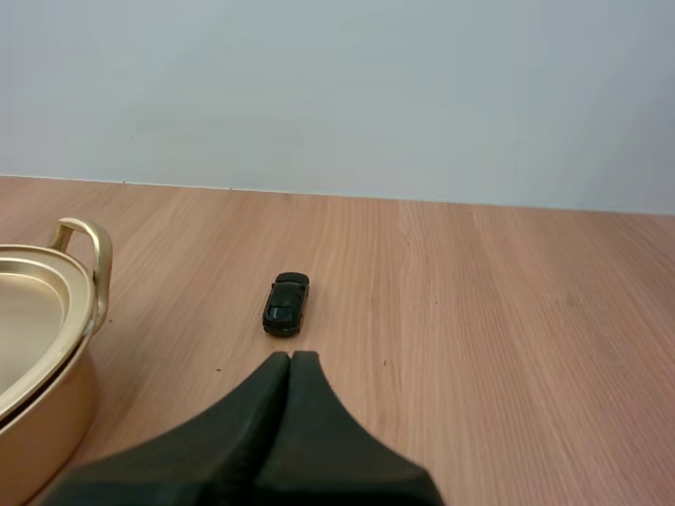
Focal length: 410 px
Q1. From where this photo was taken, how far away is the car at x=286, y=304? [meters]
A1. Somewhere near 0.299 meters.

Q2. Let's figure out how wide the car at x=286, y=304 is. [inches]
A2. I'd put it at 1.1 inches.

